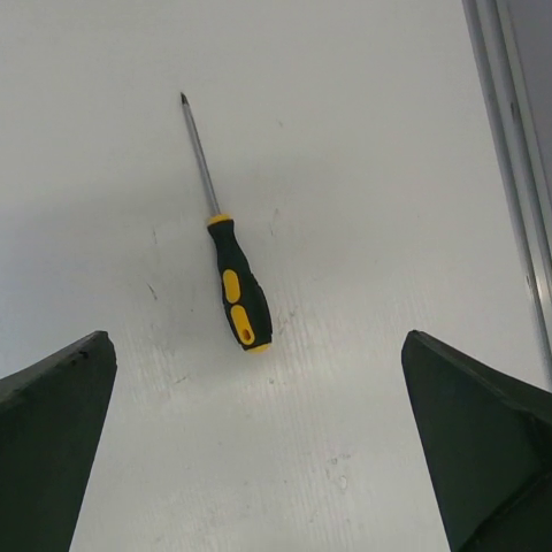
1. Should the camera pan left to bring the aluminium frame rail near column 524, row 196 to the centre of the shot? Return JSON.
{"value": "no"}
2. If someone behind the camera can't find the aluminium frame rail near column 524, row 196, should I say check to the left or right of the screwdriver near column 236, row 289? Return JSON.
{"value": "right"}
3. If you crop this photo from the bottom edge upward, is the screwdriver near column 236, row 289 the last of the two to be cut away, compared with the aluminium frame rail near column 524, row 196? Return JSON.
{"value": "no"}
